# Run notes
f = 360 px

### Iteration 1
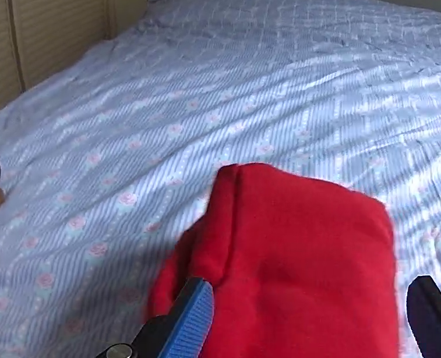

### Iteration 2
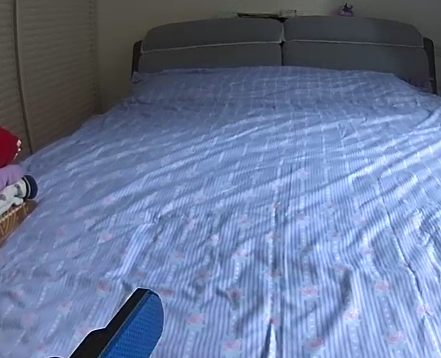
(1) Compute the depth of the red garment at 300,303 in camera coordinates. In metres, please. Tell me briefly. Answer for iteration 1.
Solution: 0.221 metres, roughly.
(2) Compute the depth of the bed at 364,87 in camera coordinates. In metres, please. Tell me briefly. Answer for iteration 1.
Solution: Roughly 0.675 metres from the viewpoint.
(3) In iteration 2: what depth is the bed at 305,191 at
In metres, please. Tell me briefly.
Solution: Approximately 0.707 metres.
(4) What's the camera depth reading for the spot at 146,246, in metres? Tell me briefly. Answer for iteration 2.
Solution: Close to 0.605 metres.
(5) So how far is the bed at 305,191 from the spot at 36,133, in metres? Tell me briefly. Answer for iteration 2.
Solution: Estimated: 1.759 metres.
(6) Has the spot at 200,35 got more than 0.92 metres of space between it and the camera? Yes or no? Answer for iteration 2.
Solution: Yes.
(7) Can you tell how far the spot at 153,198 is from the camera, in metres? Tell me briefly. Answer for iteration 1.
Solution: 0.438 metres, roughly.
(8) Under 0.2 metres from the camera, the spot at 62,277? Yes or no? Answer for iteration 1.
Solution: No.
